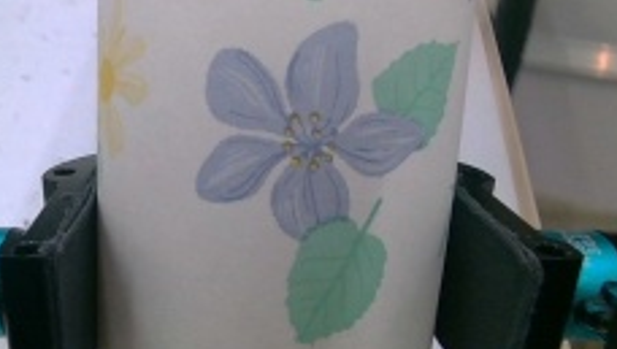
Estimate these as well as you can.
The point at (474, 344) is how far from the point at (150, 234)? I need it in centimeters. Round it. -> 5 centimeters
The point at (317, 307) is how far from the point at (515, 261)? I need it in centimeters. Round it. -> 3 centimeters
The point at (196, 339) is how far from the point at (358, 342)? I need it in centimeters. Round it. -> 2 centimeters
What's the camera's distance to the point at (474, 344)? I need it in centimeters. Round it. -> 9 centimeters
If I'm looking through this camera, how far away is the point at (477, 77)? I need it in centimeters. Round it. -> 30 centimeters
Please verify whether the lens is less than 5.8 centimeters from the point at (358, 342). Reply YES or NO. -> NO
